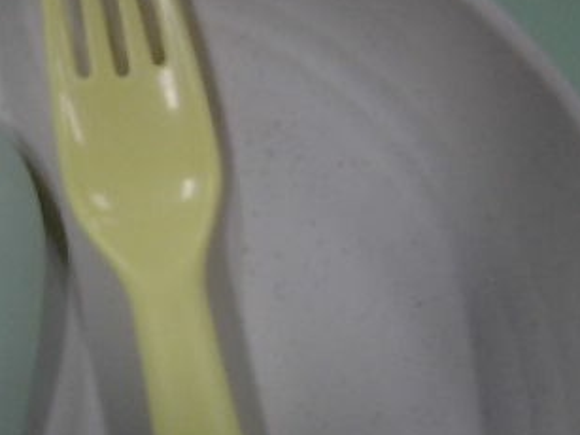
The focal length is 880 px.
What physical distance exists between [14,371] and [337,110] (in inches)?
2.77

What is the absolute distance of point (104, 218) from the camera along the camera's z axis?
14.8 centimetres

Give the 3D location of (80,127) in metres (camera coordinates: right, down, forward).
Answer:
(-0.035, -0.015, 0.149)

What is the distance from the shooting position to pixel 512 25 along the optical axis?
0.453ft

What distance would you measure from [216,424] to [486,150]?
0.064m

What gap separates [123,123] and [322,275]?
43mm

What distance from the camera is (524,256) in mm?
145

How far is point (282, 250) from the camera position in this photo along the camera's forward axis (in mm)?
155

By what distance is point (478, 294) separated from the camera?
151mm

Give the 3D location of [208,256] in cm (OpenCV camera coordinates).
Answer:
(-1.4, 0.7, 15.4)

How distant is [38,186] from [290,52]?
1.94 inches

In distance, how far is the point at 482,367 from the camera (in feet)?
0.499

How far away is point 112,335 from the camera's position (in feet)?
0.500

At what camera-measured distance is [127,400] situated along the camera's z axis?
152mm

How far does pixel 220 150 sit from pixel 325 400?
48 millimetres

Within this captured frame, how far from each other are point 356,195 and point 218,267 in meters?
0.027

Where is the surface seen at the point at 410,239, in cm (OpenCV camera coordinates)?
(2.1, 0.4, 15.3)

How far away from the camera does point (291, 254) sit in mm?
155
